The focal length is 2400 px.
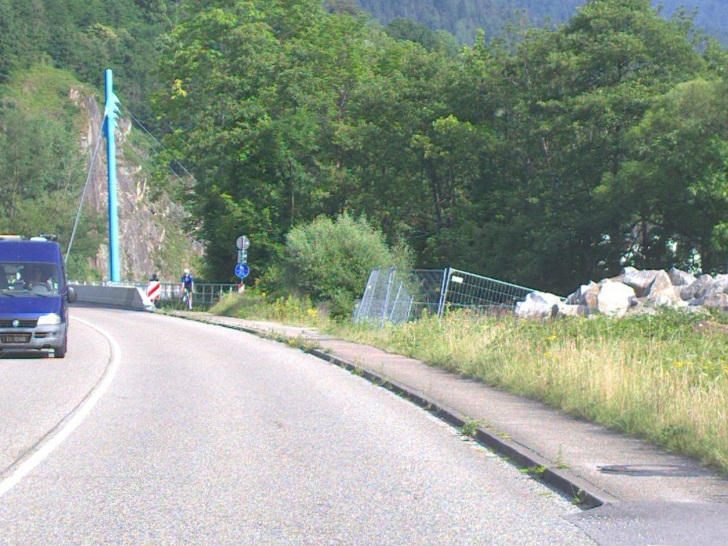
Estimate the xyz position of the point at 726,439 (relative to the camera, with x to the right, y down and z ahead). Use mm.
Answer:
(3025, 1377, 20069)

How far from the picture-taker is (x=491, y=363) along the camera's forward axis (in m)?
36.6

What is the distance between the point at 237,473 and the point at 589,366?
1032cm

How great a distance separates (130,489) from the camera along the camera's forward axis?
60.0 ft

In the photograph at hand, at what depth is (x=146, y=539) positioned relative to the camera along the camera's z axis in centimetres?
1472

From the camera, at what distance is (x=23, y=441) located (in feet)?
77.2

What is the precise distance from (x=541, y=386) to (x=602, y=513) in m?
14.9

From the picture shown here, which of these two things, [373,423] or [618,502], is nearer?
[618,502]

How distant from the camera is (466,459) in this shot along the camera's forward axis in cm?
2142

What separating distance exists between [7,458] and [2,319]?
2768 cm

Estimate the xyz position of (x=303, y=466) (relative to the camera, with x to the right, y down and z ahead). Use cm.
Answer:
(-52, 165, 2057)

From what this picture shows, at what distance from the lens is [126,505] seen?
16.9 metres

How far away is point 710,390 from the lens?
74.6 feet

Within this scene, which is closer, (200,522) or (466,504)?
(200,522)

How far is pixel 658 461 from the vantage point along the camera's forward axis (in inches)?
788

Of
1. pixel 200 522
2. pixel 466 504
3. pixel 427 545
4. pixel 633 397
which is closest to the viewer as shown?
pixel 427 545

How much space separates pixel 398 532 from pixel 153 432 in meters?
10.2

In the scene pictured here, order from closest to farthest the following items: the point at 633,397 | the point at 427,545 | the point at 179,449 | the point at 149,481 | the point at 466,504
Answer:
1. the point at 427,545
2. the point at 466,504
3. the point at 149,481
4. the point at 179,449
5. the point at 633,397

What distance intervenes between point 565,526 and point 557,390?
14707mm

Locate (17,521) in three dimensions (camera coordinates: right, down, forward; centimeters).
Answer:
(-228, 163, 1577)

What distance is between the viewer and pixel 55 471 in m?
19.8

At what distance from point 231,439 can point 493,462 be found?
3.79m

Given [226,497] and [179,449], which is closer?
[226,497]
